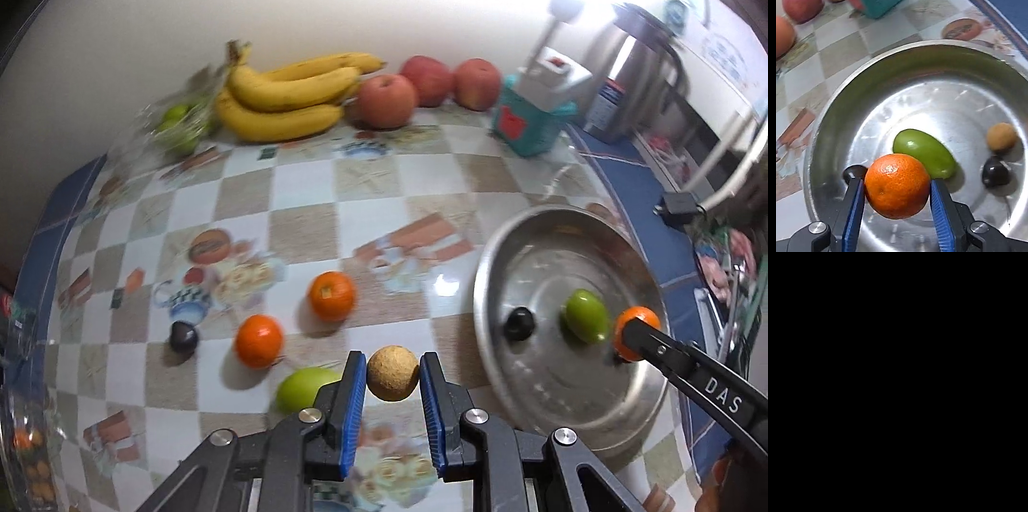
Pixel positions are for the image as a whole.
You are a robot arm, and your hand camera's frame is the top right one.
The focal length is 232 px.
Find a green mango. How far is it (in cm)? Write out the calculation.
Pixel: (926, 154)
Edge pixels: (897, 133), (955, 173)
Size in the image = √((955 - 897)² + (173 - 133)²) = 70 px
Actual size ≈ 5.9 cm
Depth = focal length · actual size / size in the image = 232 · 5.9 / 70 = 19.6 cm
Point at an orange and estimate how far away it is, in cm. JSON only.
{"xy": [898, 190], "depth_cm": 11.0}
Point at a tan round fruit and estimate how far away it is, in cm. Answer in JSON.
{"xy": [1001, 136], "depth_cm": 17.9}
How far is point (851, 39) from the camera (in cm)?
30.6
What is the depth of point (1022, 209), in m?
0.163
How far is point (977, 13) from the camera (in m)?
0.258
